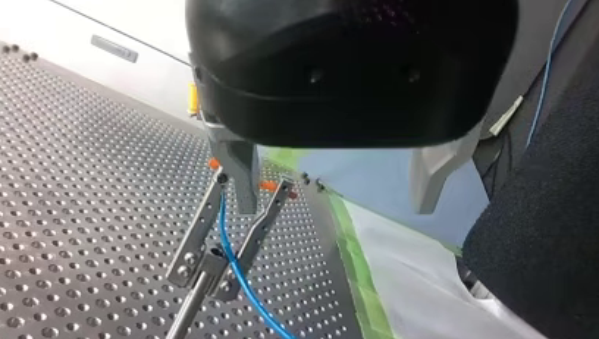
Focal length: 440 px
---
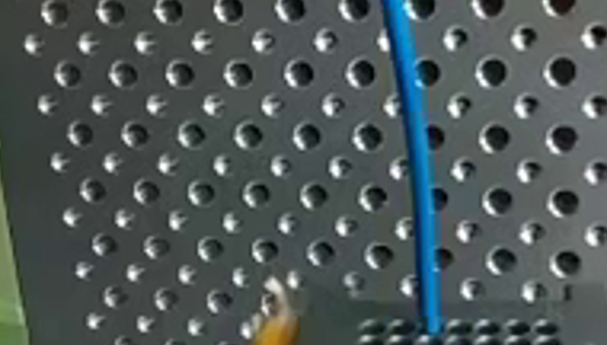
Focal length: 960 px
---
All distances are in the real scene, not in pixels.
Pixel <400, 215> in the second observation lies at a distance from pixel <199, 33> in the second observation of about 8.4cm.
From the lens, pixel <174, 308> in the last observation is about 34.6cm away.
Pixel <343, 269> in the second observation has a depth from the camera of 31.6cm.
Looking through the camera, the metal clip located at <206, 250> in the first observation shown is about 19.2cm away.
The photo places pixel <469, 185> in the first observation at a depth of 120.9cm.
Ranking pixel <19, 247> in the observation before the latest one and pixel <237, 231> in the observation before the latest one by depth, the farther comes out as pixel <237, 231> in the observation before the latest one.
